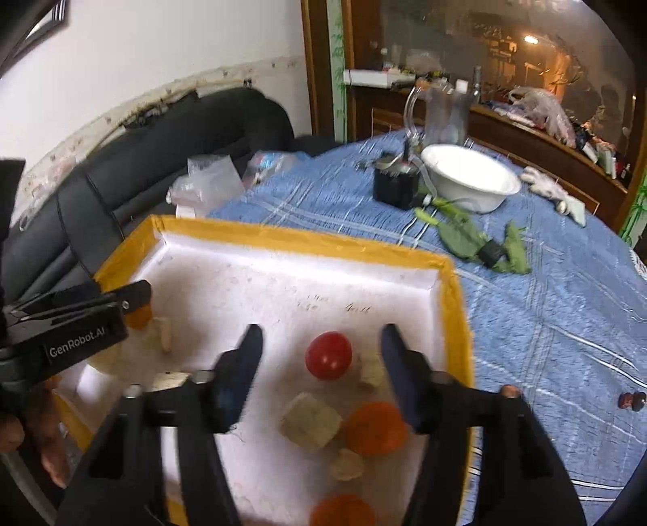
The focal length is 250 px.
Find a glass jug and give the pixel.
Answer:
(440, 113)

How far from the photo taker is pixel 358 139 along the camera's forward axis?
1.056 m

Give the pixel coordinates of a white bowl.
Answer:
(468, 178)

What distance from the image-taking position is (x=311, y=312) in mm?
199

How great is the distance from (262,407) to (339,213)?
21.6 centimetres

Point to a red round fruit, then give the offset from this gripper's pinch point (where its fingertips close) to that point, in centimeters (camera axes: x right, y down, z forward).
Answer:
(328,355), offset (0.4, 1.8, 1.7)

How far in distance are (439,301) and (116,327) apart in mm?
220

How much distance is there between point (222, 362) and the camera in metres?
0.081

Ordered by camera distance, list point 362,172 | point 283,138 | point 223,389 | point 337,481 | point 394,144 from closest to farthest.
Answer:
point 223,389 < point 337,481 < point 362,172 < point 394,144 < point 283,138

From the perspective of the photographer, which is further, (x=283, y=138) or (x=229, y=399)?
(x=283, y=138)

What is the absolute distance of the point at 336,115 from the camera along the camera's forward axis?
118.9 cm

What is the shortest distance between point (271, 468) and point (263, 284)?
153 mm

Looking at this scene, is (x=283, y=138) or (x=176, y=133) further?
(x=283, y=138)

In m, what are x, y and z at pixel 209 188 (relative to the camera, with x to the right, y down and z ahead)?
(-0.266, -0.189, 0.537)

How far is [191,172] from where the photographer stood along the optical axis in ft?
2.025

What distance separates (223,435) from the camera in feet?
0.427

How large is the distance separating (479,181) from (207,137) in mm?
927

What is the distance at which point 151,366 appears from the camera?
0.528 ft

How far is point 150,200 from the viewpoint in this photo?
0.708 meters

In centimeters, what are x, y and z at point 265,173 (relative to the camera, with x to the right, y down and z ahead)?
(-18.6, -31.2, 78.2)
